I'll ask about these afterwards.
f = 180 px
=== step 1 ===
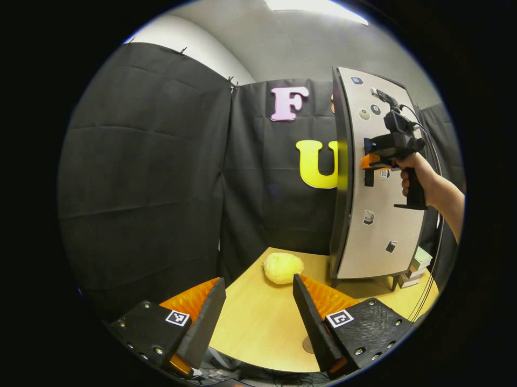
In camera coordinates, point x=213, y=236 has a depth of 118cm.
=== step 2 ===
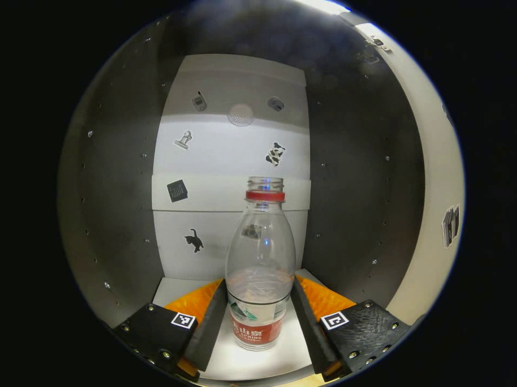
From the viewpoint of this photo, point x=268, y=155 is 36cm away.
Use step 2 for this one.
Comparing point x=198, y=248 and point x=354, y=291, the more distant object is point x=198, y=248.
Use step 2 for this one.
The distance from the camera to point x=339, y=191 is 29cm.
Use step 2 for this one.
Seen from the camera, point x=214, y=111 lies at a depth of 32cm.
